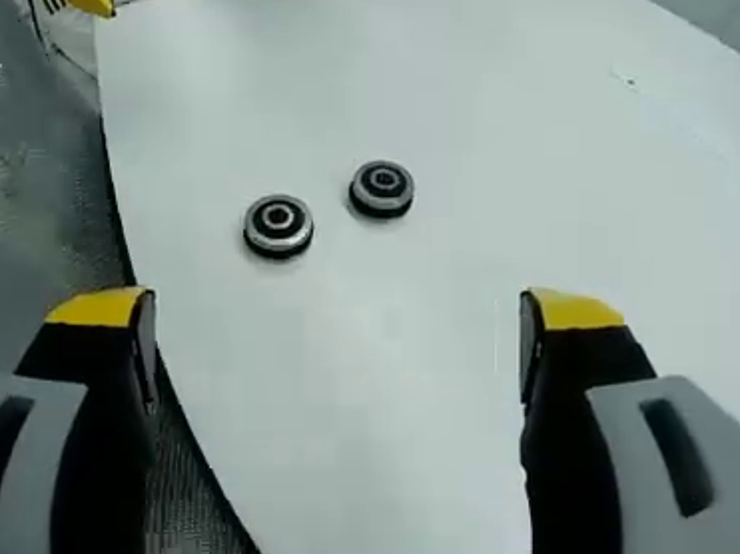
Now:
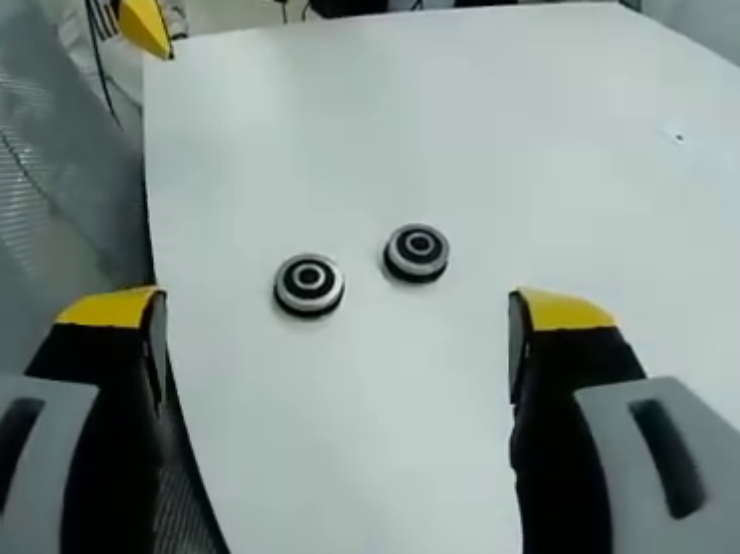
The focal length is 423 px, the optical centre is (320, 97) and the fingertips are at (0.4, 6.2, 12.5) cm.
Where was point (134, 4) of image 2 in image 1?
out of view
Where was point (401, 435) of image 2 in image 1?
[389, 377]
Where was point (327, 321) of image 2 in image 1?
[299, 261]
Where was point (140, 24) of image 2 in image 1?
out of view
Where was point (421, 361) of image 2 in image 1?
[400, 297]
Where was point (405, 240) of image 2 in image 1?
[370, 176]
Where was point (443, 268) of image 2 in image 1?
[410, 201]
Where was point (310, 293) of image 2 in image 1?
[280, 233]
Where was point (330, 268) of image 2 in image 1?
[298, 207]
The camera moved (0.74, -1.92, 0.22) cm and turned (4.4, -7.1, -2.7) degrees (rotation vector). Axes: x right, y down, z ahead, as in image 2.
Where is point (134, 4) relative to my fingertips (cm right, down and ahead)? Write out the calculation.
In image 1: out of view, so can't triangulate
Depth: about 24.3 cm
Right of the camera: about -11.7 cm
Down from the camera: about -5.8 cm
Offset = (right, down, depth) - fingertips = (-11.7, -5.8, 24.3) - (0.4, 6.2, 12.5) = (-12.1, -12.0, 11.8) cm
If I closed now, would that point be between the fingertips? no
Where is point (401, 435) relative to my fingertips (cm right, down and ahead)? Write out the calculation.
In image 1: (389, 377)
Lens distortion: too large to triangulate
Depth: about 16.4 cm
Right of the camera: about 4.2 cm
Down from the camera: about 17.5 cm
Offset = (right, down, depth) - fingertips = (4.2, 17.5, 16.4) - (0.4, 6.2, 12.5) = (3.8, 11.3, 3.9) cm
If I closed now, would that point be between the fingertips? no
